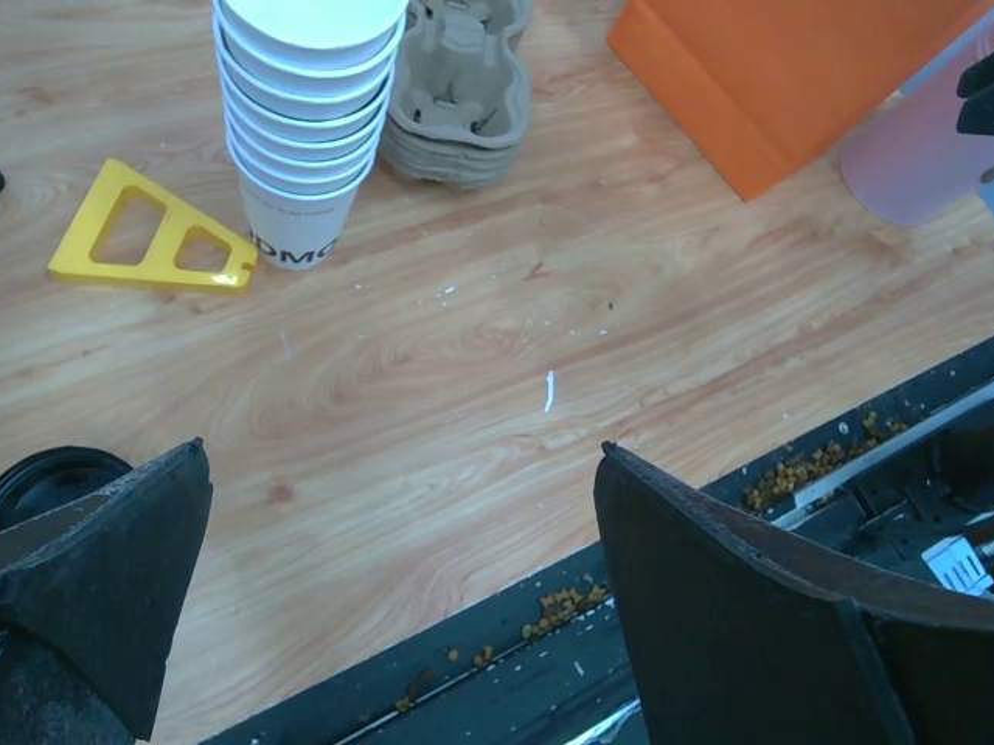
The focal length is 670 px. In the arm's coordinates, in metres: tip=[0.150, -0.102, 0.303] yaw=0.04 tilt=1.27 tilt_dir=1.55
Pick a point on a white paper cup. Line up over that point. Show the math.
White paper cup: pixel (330, 38)
Going straight down, the gripper lands at: (315, 578)
Gap right in the image ≈ -0.020 m (as if seen from straight overhead; perspective puts the point's pixel right of the landing spot)
Gap up in the image ≈ 0.202 m
Image right, in the arm's axes = (cos(yaw), sin(yaw)) = (cos(0.04), sin(0.04)) = (0.999, 0.040)
Image up, in the arm's axes = (-sin(yaw), cos(yaw)) = (-0.040, 0.999)
Move = gap right × image right + gap up × image up = -0.020 × (0.999, 0.040) + 0.202 × (-0.040, 0.999) = (-0.028, 0.201) m
Goal = tip + move = (0.150, -0.102) + (-0.028, 0.201) = (0.122, 0.099) m
Length of the move = √((-0.028)² + 0.201²) = 0.203 m
Lined up to begin with (within 0.02 m)? 0.203 ≥ 0.02, so no
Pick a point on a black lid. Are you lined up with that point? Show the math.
Black lid: pixel (59, 474)
Going straight down, the gripper lands at: (315, 578)
Gap right in the image ≈ -0.143 m
Gap up in the image ≈ 0.045 m
Image right, in the arm's axes = (cos(yaw), sin(yaw)) = (cos(0.04), sin(0.04)) = (0.999, 0.040)
Image up, in the arm's axes = (-sin(yaw), cos(yaw)) = (-0.040, 0.999)
Move = gap right × image right + gap up × image up = -0.143 × (0.999, 0.040) + 0.045 × (-0.040, 0.999) = (-0.145, 0.039) m
Goal = tip + move = (0.150, -0.102) + (-0.145, 0.039) = (0.005, -0.063) m
Length of the move = √((-0.145)² + 0.039²) = 0.150 m
Lined up (within 0.02 m)? 0.150 ≥ 0.02, so no
